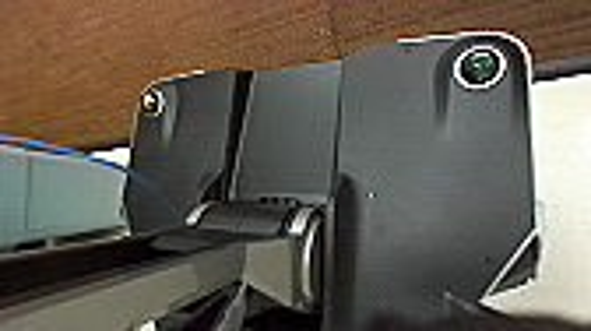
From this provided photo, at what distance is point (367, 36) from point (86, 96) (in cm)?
96.0

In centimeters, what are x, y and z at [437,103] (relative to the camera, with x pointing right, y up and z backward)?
(18.6, 8.0, -41.4)

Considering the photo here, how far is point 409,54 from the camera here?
17.07 inches

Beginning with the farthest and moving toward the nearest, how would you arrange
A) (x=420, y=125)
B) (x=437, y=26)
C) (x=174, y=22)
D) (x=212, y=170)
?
1. (x=174, y=22)
2. (x=437, y=26)
3. (x=212, y=170)
4. (x=420, y=125)

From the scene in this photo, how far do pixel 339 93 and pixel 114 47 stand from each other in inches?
35.81

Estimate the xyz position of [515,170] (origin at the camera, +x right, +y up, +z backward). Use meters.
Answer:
(0.259, -0.006, -0.372)

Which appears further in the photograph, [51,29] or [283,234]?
[51,29]

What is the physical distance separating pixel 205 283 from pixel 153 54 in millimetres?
931

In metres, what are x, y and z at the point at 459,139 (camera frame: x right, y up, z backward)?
(0.206, 0.033, -0.399)

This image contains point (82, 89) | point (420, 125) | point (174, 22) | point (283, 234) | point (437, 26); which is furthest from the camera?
point (82, 89)

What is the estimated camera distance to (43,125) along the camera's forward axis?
46.28 inches

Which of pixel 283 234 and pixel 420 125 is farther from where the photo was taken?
pixel 420 125

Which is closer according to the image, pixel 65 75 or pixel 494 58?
pixel 494 58

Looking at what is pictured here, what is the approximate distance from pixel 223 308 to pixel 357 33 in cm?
72.7

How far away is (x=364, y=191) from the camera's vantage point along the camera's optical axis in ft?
1.399

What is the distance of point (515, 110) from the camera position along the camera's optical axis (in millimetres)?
379

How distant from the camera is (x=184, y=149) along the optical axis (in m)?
0.571

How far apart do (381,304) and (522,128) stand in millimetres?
276

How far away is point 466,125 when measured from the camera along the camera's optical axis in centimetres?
39.8

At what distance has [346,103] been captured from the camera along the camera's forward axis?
0.459 m

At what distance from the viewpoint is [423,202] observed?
40.3 cm

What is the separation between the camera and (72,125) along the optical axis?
3.686 feet

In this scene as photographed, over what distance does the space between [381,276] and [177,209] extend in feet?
1.155
